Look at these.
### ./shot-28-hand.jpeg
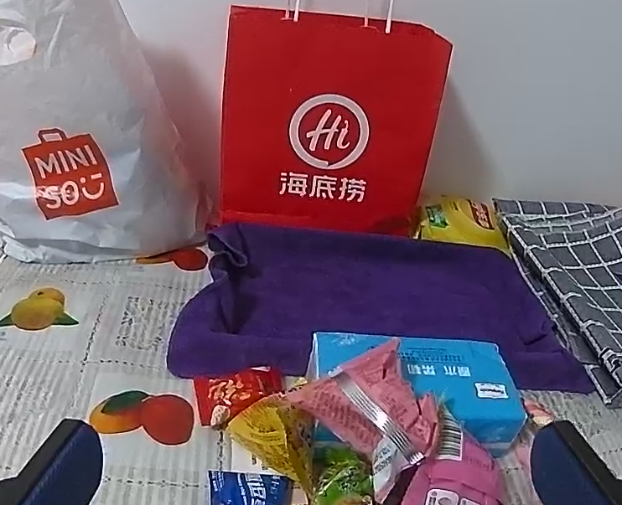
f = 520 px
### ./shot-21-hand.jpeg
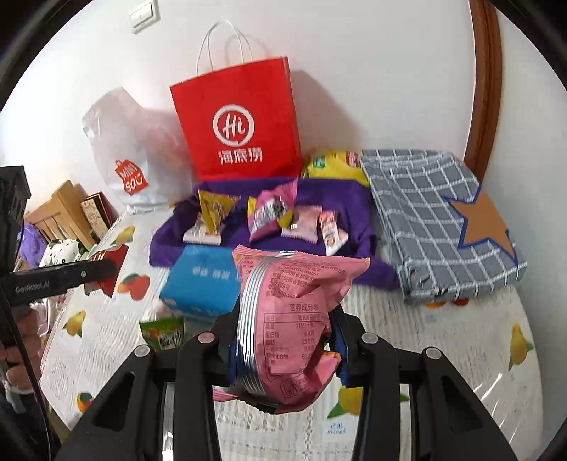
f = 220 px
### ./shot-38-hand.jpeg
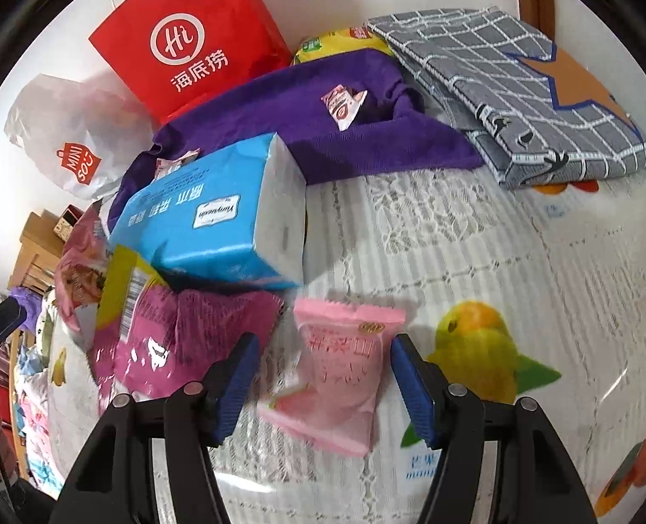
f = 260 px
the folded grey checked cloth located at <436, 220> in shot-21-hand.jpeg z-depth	30.0 cm
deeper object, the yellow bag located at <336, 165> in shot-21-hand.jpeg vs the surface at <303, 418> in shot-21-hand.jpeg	the yellow bag located at <336, 165> in shot-21-hand.jpeg
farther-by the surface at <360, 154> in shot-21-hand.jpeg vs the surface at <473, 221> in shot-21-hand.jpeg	16.7 cm
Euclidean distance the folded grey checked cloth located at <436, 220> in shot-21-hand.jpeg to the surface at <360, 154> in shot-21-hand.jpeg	23.4 cm
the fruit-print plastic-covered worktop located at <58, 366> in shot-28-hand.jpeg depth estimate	40.2 cm
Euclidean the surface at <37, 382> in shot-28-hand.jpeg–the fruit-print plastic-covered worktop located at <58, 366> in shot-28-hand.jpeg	2.5 cm
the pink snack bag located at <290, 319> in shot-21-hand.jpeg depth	8.1 cm
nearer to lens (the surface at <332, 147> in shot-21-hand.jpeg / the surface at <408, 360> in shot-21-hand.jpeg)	the surface at <408, 360> in shot-21-hand.jpeg
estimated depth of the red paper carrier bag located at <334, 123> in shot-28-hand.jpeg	53.4 cm
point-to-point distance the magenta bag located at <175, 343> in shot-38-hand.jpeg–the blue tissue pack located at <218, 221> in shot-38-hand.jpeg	6.0 cm
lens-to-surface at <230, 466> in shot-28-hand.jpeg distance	34.3 cm
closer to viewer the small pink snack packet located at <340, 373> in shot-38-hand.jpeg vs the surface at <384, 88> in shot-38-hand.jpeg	the small pink snack packet located at <340, 373> in shot-38-hand.jpeg
